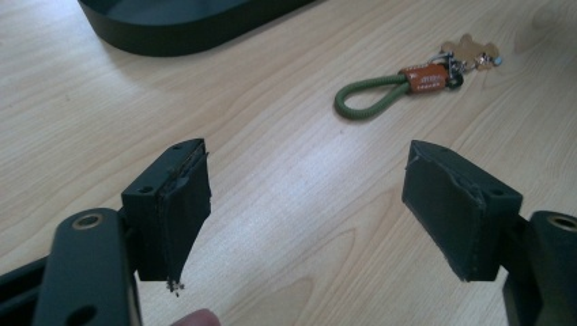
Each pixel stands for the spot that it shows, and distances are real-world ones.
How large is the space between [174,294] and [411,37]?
0.288 m

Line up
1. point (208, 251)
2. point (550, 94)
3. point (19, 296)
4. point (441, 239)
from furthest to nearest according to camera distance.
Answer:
point (550, 94)
point (208, 251)
point (441, 239)
point (19, 296)

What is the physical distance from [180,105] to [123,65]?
0.211 ft

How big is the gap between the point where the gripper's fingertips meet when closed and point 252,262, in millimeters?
86

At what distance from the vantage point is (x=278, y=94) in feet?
0.755

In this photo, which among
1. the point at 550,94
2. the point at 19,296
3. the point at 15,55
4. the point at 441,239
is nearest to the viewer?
the point at 19,296

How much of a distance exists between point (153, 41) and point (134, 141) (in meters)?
0.088

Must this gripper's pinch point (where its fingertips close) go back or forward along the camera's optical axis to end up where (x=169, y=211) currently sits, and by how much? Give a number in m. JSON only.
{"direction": "back", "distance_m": 0.032}

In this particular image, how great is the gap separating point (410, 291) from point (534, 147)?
6.17 inches

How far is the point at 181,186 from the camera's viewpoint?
0.269ft

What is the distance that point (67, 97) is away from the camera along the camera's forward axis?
214 millimetres

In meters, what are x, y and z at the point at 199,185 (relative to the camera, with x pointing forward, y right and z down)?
(0.096, -0.029, 0.007)

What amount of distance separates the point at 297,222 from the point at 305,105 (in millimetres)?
94

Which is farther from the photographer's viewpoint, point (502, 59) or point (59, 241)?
point (502, 59)

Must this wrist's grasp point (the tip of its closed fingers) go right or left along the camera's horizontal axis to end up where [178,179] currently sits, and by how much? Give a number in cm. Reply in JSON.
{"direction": "left", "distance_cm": 3.5}

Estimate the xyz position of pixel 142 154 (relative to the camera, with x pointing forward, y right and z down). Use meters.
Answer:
(0.194, -0.097, -0.006)

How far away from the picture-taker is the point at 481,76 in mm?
259

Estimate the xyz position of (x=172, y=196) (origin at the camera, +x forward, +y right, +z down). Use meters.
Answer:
(0.077, -0.030, 0.009)

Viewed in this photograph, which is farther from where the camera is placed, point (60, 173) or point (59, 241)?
point (60, 173)

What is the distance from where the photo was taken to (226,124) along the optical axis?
0.212 metres

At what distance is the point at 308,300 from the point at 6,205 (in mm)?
182

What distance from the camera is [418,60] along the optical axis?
26.4cm

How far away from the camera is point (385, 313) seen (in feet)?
0.512

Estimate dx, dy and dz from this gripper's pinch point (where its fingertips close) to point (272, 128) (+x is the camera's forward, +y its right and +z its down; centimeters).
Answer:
(10.5, -1.6, -2.0)

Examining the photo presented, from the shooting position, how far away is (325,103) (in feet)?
0.751

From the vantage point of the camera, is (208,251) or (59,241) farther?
(208,251)

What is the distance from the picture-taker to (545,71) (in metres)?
0.269
